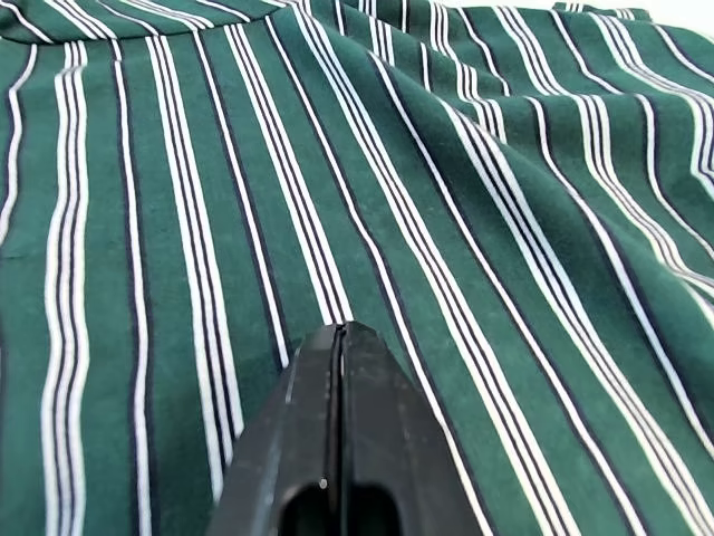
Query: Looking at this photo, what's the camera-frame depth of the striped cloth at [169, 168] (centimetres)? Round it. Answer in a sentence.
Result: The depth of the striped cloth at [169, 168] is 14cm.
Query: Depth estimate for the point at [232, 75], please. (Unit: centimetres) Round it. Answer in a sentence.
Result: In camera coordinates, the point at [232, 75] has a depth of 17cm.
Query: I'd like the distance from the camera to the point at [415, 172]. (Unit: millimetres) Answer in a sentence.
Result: The distance between the lens and the point at [415, 172] is 146mm.
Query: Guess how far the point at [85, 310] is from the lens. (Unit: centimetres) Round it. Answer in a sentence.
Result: Along the camera's viewing axis, the point at [85, 310] is 11cm out.
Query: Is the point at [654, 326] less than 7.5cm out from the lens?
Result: Nope.
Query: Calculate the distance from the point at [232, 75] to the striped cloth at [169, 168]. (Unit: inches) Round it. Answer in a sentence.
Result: Measured point to point, the point at [232, 75] and the striped cloth at [169, 168] are 3in apart.
